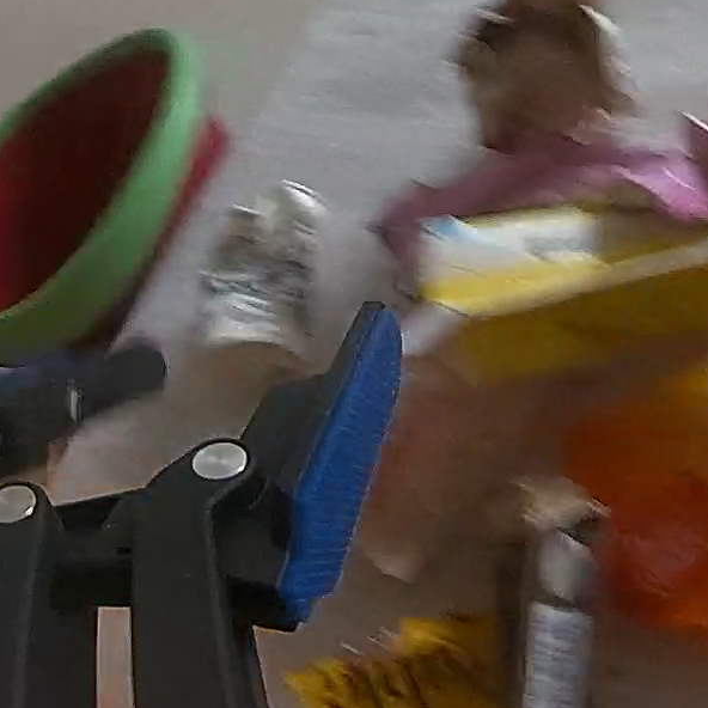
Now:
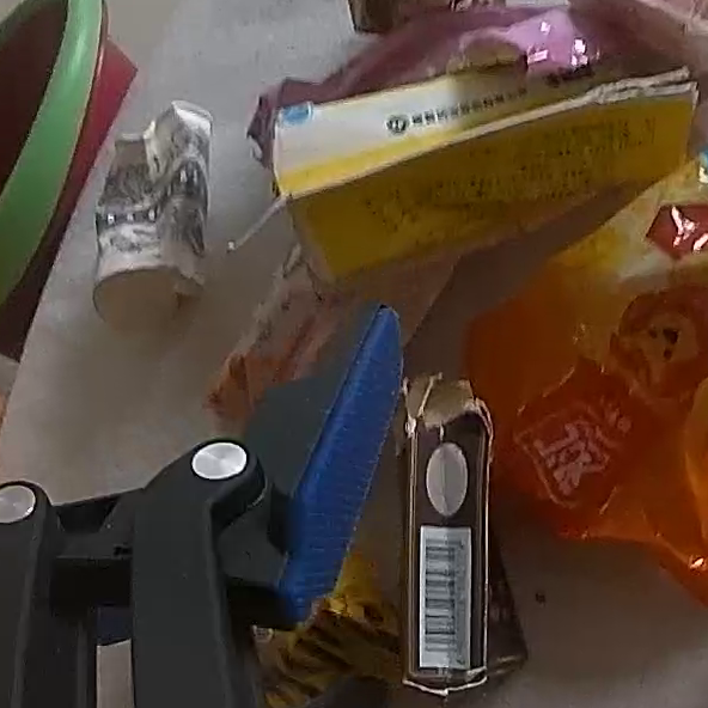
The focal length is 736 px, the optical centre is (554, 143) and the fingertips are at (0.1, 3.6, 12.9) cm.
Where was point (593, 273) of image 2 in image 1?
[701, 399]
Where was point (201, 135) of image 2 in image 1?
[313, 218]
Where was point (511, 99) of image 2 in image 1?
[639, 239]
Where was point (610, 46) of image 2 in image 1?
out of view
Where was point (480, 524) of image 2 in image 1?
[594, 608]
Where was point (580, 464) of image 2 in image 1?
[674, 559]
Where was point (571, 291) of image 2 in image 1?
[680, 413]
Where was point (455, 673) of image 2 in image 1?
out of view
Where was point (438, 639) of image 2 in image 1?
[544, 703]
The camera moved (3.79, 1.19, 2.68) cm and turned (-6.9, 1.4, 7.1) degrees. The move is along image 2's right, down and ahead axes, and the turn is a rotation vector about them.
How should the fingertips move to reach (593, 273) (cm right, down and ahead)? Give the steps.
In image 1: (701, 399)
Lens distortion: too large to triangulate
Depth ≈ 18.3 cm
Right of the camera = (x - centre x) × depth / focal length = (593 - 554) × 18.3 / 736 = 1.0 cm
Down from the camera = (y - centre y) × depth / focal length = (273 - 143) × 18.3 / 736 = 3.2 cm
Offset = (right, down, depth) - fingertips = (1.0, 3.2, 18.3) - (0.1, 3.6, 12.9) = (0.9, -0.4, 5.4) cm
Between the fingers? no
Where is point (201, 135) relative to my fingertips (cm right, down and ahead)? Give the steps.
In image 1: (313, 218)
Lens distortion: too large to triangulate
Depth ≈ 28.4 cm
Right of the camera ≈ -14.9 cm
Down from the camera ≈ -0.3 cm
Offset = (right, down, depth) - fingertips = (-14.9, -0.3, 28.4) - (0.1, 3.6, 12.9) = (-15.0, -3.9, 15.5) cm
Between the fingers? no
